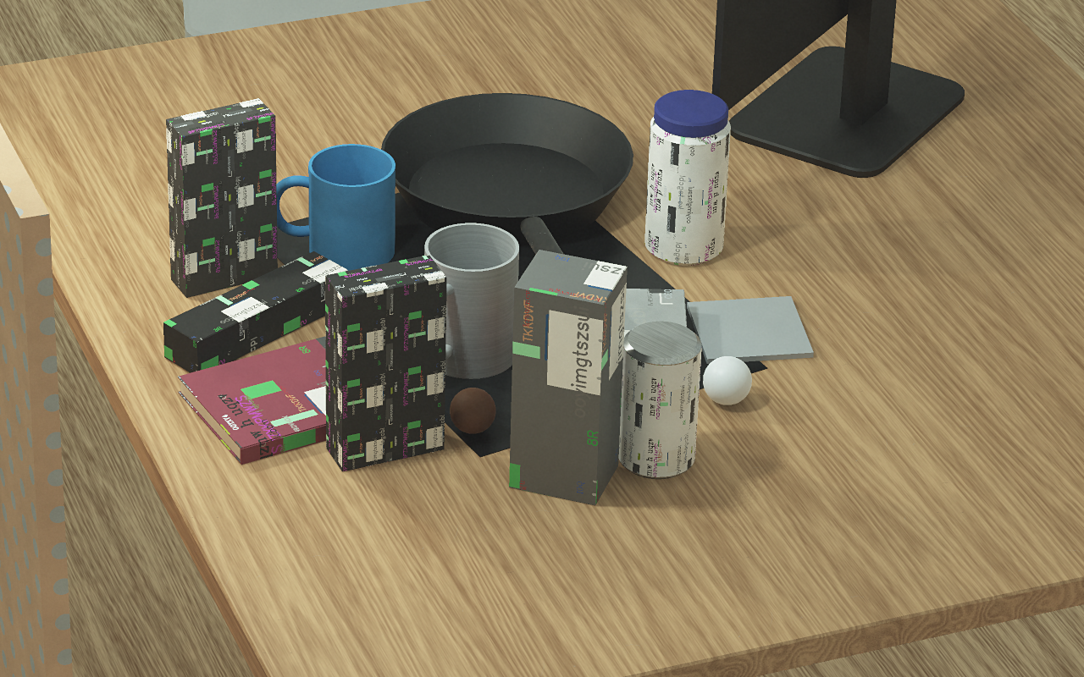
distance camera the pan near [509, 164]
3.64 meters
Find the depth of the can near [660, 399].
3.15 meters
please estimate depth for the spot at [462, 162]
3.64 meters
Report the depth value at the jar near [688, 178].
3.44 meters
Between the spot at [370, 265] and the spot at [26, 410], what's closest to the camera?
the spot at [26, 410]
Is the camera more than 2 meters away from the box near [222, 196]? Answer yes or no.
yes
